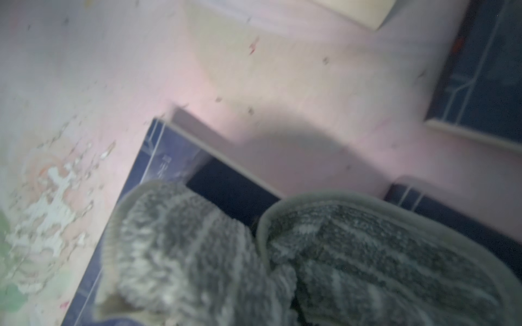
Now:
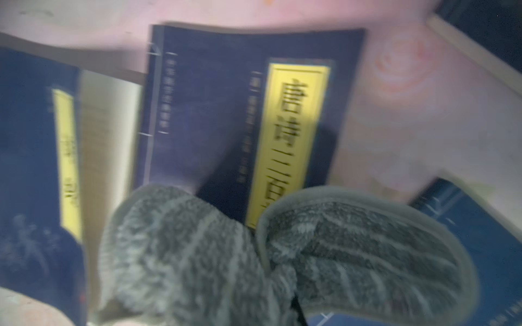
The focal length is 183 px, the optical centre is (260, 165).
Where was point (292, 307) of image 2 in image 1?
on the gripper
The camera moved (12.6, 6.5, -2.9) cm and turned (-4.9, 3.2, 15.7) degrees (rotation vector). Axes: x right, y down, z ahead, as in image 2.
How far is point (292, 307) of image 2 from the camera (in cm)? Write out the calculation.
In image 1: it moves with the camera, so can't triangulate
Estimated depth ≈ 6.7 cm
